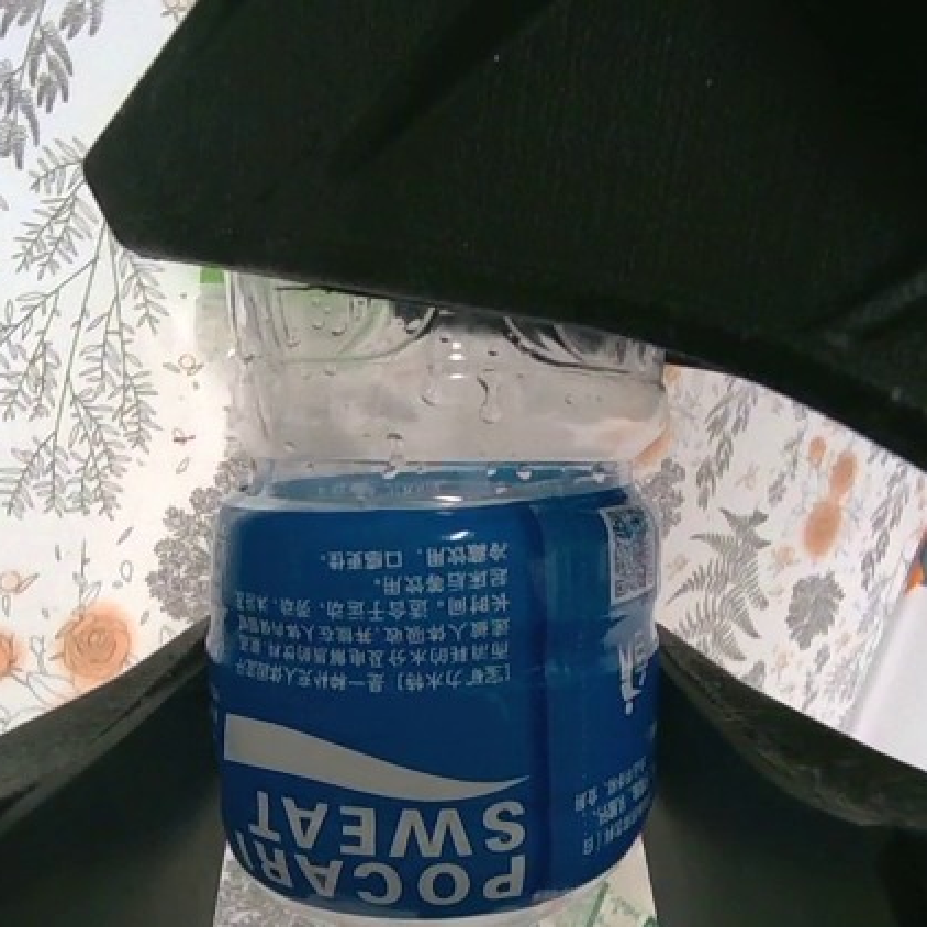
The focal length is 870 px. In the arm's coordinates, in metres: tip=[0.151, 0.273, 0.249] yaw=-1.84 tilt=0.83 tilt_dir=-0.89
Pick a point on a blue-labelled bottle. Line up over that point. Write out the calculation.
Blue-labelled bottle: pixel (433, 638)
Spot straight below the gripper: (122, 457)
Gap right in the picture ≈ -0.028 m (measured in the arm's xy plane; from this camera angle, the point appears right of the landing spot)
Gap up in the picture ≈ 0.019 m (measured in the arm's xy plane; from this camera angle, the point appears below the landing spot)
Picture right, in the arm's axes = (cos(yaw), sin(yaw)) = (cos(-1.84), sin(-1.84)) = (-0.266, -0.964)
Picture up, in the arm's axes = (-sin(yaw), cos(yaw)) = (0.964, -0.266)
Move = gap right × picture right + gap up × picture up = -0.028 × (-0.266, -0.964) + 0.019 × (0.964, -0.266) = (0.026, 0.022) m
Goal = tip + move = (0.151, 0.273) + (0.026, 0.022) = (0.177, 0.295) m
Distance to move = √(0.026² + 0.022²) = 0.034 m
Lined up before the move (within 0.02 m)? 0.034 ≥ 0.02, so no
